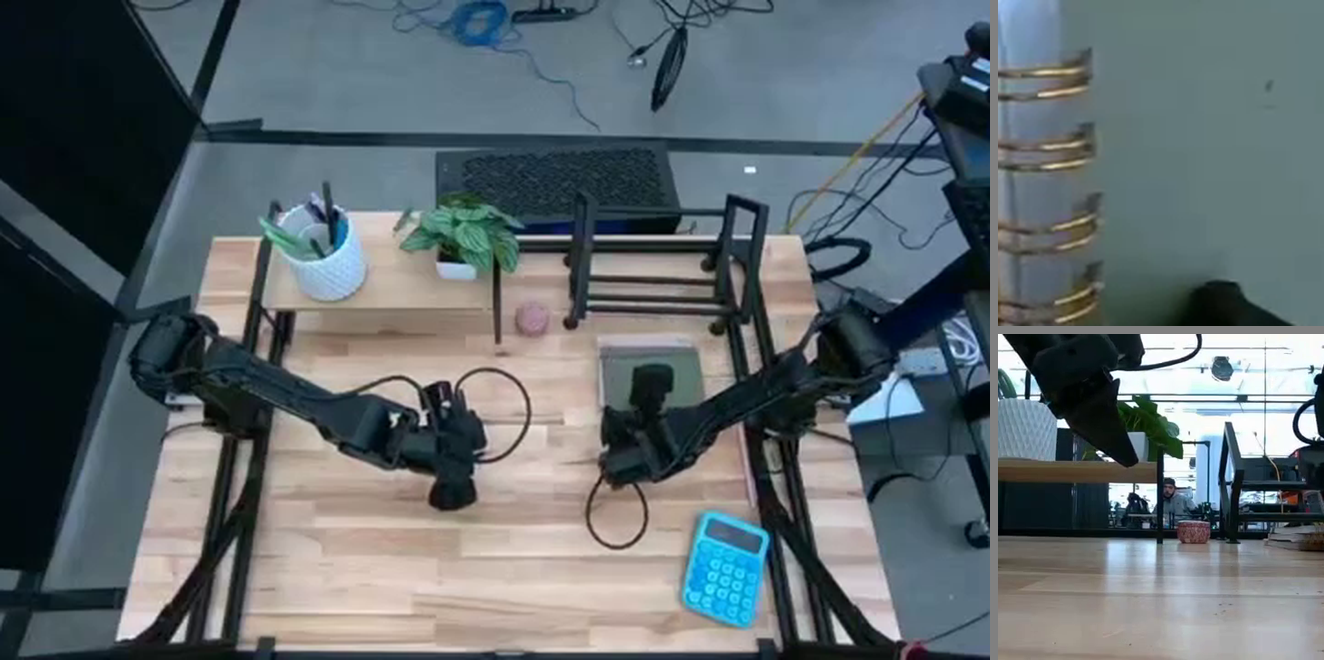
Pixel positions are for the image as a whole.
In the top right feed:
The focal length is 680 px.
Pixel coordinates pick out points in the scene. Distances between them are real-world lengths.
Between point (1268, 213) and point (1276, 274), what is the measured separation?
0.012m

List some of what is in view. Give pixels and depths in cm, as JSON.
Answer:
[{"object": "gold spiral", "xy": [1034, 230], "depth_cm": 8.3}]

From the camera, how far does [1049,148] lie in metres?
0.083

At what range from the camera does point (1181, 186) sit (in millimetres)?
102

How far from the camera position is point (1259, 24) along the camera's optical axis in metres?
0.109

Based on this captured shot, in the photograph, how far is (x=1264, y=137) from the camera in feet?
0.378

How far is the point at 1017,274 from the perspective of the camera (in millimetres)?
83

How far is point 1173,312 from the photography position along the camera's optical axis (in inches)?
4.12

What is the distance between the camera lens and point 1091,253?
91 millimetres

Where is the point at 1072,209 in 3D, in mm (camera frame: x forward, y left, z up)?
(87, 12, -6)

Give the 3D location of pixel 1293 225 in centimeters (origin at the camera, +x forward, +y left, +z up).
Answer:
(12.6, -2.2, -1.1)

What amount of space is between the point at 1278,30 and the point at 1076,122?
0.043 metres

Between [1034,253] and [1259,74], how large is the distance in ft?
0.158

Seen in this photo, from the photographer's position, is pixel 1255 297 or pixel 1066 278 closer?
pixel 1066 278

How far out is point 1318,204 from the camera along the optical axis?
0.430 ft

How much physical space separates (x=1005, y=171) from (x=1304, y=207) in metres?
0.065

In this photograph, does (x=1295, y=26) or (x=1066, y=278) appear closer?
(x=1066, y=278)
